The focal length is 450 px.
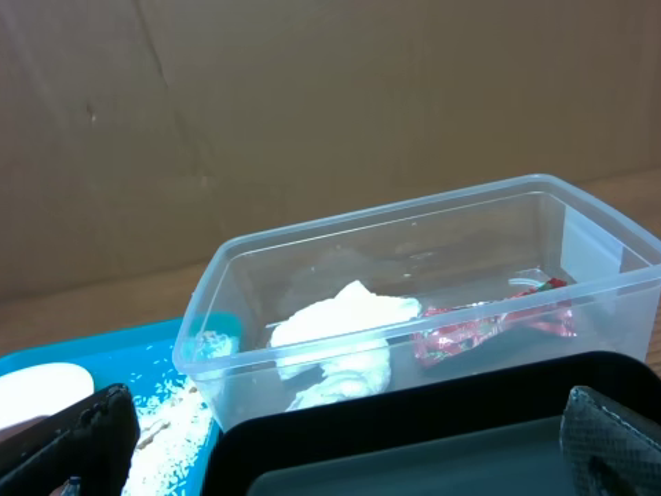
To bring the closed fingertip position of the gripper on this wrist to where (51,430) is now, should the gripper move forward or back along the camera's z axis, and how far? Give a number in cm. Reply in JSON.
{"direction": "back", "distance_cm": 2.2}

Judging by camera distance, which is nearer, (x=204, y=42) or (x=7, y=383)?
(x=7, y=383)

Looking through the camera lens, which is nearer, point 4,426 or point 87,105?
point 4,426

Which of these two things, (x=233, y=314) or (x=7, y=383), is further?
(x=7, y=383)

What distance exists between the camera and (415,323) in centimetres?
27.3

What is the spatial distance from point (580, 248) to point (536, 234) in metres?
0.066

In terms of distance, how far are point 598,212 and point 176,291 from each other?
485mm

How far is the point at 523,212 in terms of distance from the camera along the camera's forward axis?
42.0 centimetres

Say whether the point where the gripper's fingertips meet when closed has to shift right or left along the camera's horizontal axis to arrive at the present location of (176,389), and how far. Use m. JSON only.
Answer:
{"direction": "left", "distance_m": 0.139}

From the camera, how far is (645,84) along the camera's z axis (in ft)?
1.809

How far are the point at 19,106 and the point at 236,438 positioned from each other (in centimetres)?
51.0

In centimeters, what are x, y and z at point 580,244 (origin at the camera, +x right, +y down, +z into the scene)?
(20.6, -0.3, 35.8)

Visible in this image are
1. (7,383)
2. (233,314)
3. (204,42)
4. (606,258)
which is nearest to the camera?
(606,258)

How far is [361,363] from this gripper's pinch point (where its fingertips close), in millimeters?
204

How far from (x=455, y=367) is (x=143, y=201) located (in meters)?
0.484

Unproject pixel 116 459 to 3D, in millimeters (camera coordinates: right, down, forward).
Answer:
(-42, 42, 89)

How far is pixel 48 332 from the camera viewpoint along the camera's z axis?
1.856 ft

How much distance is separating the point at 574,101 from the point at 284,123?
1.229ft

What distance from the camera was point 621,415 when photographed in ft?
0.247

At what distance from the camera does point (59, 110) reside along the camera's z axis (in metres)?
0.556

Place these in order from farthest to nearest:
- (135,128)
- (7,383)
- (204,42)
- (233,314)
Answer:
(135,128), (204,42), (7,383), (233,314)

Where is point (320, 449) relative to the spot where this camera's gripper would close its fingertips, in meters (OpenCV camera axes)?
(-0.010, 0.097, 0.197)

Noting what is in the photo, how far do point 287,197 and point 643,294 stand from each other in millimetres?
441

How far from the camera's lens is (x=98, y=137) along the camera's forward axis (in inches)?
22.49

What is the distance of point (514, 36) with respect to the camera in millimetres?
525

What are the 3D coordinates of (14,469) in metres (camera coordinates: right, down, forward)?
(-0.044, 0.031, 0.064)

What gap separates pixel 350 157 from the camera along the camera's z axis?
0.589m
